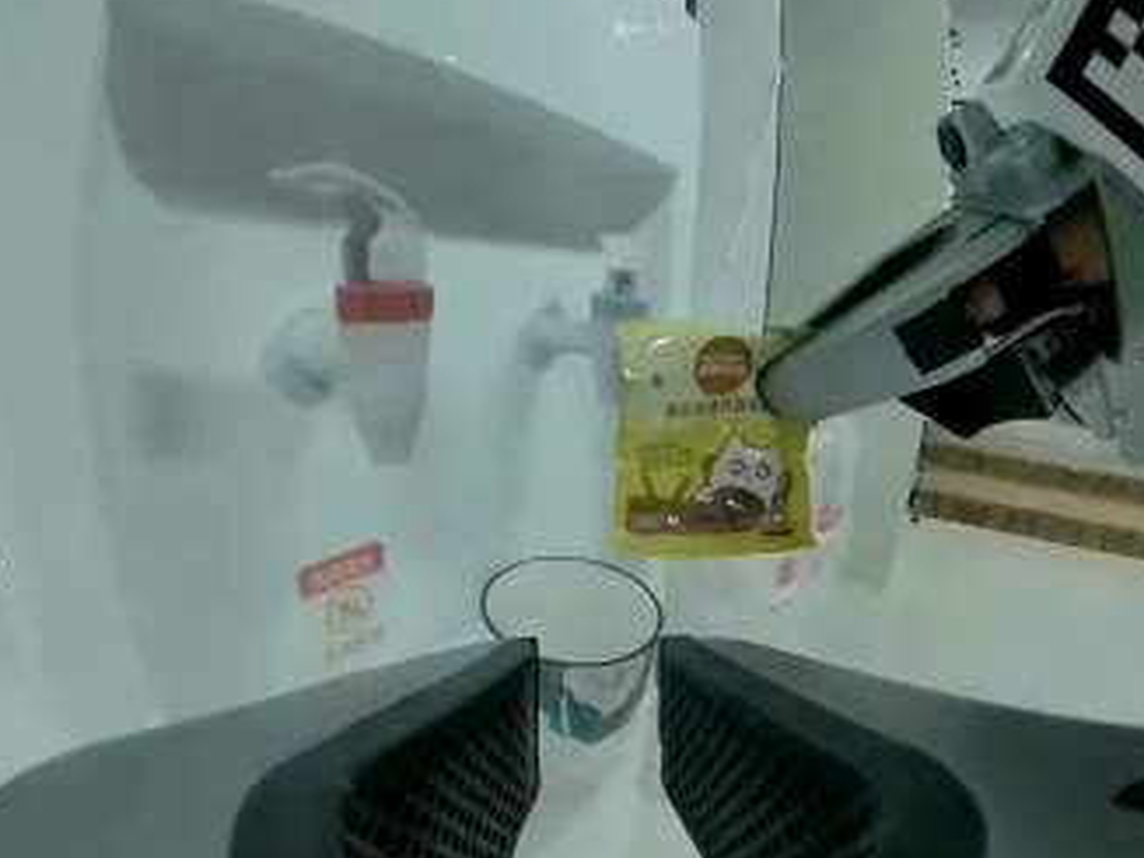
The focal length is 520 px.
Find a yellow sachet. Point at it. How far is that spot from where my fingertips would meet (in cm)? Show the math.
Where the fingertips would meet: pixel (638, 628), depth ≈ 11.0 cm
Yellow sachet: pixel (708, 450), depth ≈ 20.6 cm
Ahead = object depth - fingertip depth = 20.6 - 11.0 = 9.6 cm
Right of the fingertips ≈ 3.4 cm
Down from the fingertips ≈ -2.8 cm
Distance = √(ahead² + right² + down²) = √(9.6² + 3.4² + (-2.8)²) = 10.6 cm
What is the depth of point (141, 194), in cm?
10.1
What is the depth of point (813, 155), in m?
1.270
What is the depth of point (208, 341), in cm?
12.8
